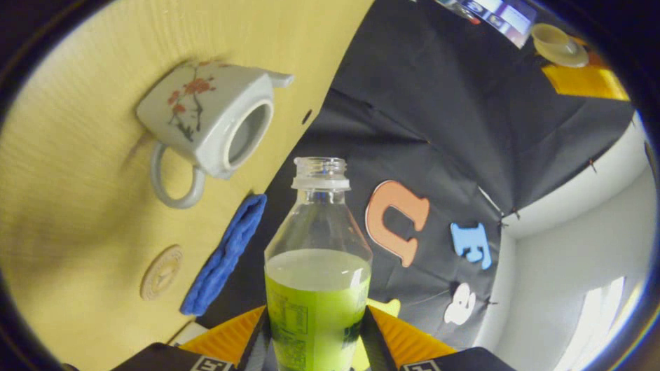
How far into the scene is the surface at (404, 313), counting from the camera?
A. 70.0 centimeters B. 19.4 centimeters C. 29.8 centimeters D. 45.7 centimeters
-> A
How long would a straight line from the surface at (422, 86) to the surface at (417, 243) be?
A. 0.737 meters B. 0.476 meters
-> A
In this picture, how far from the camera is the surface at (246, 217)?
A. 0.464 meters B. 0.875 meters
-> A
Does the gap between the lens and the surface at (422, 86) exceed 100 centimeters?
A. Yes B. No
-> B
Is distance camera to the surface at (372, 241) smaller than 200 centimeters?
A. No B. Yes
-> B
